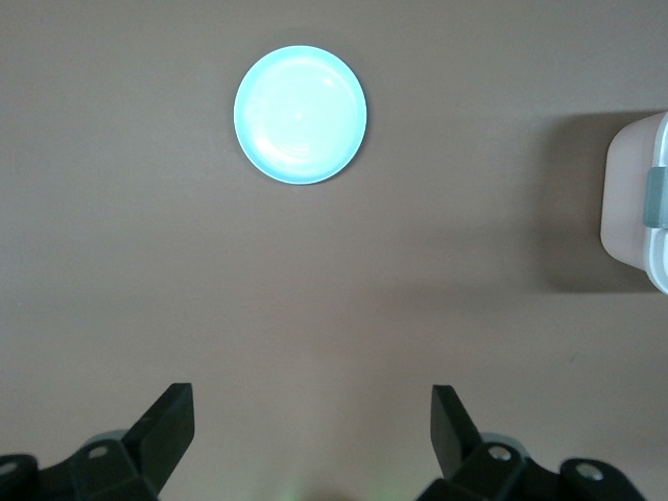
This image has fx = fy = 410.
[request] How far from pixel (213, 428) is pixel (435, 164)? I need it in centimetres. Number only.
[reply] 54.6
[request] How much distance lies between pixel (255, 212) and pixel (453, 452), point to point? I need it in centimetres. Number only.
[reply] 51.7
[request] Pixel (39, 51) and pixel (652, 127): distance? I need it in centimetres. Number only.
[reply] 80.6
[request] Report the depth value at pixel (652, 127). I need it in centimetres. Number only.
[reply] 45.5
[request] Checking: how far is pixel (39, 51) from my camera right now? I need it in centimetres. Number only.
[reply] 57.4
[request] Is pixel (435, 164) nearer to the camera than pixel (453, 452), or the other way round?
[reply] pixel (453, 452)
